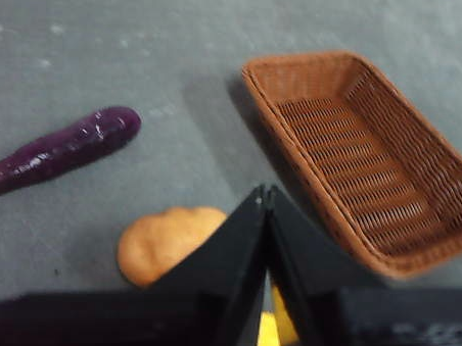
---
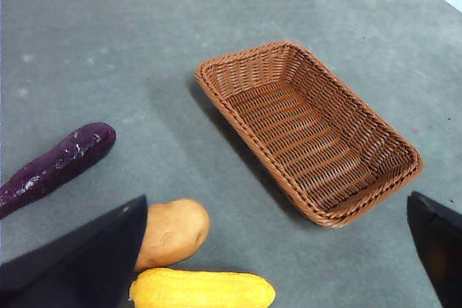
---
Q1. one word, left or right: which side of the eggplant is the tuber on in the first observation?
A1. right

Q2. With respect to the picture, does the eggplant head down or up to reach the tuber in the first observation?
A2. down

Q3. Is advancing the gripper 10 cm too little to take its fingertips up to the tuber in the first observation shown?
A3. Yes

